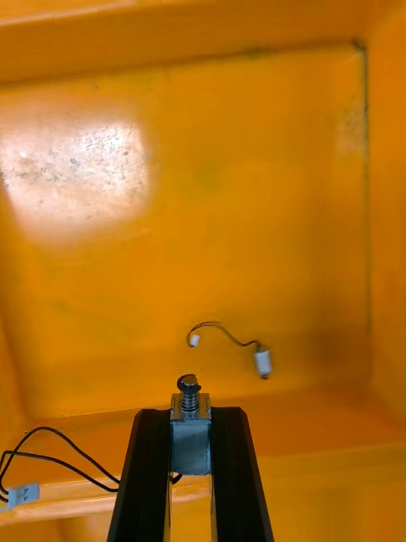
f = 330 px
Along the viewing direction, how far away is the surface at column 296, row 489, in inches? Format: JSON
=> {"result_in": 9.0}
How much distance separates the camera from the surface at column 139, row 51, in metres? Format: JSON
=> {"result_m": 0.219}
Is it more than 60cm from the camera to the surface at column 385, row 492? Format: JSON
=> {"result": false}
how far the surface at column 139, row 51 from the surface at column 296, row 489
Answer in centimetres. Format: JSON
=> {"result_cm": 31.7}
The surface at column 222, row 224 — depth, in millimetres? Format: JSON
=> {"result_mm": 257}
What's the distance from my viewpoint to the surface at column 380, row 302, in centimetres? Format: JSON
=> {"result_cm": 25.8}
